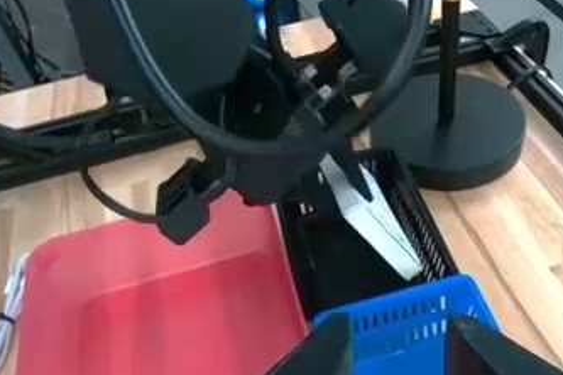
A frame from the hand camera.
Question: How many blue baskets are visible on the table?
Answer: There is one blue basket visible on the table.

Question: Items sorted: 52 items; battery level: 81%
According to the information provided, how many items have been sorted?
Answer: A total of 52 items have been sorted.

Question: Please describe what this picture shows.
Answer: The picture shows a black robotic arm holding a pale, flat object above a black basket, with a red-pink bin and a blue basket nearby on a wooden table.

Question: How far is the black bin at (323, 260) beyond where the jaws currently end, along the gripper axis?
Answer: Something like 298 mm.

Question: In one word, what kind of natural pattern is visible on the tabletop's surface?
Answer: Woodgrain

